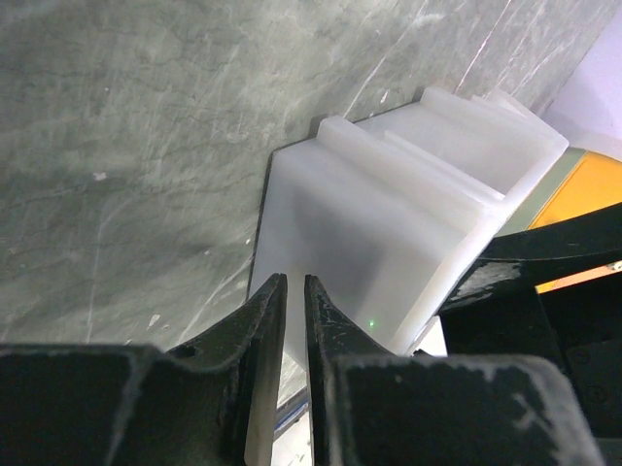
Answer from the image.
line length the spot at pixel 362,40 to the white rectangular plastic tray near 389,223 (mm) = 75
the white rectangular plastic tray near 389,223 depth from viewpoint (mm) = 122
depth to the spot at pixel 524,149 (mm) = 176
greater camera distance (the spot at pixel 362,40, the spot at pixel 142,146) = spot at pixel 362,40
